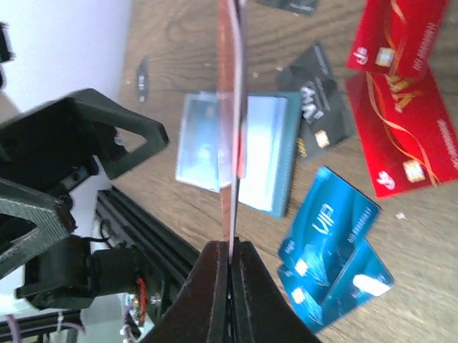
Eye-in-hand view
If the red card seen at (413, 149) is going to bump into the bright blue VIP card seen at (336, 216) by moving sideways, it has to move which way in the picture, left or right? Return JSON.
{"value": "left"}
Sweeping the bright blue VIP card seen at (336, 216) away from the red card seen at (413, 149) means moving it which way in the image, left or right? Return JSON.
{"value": "left"}
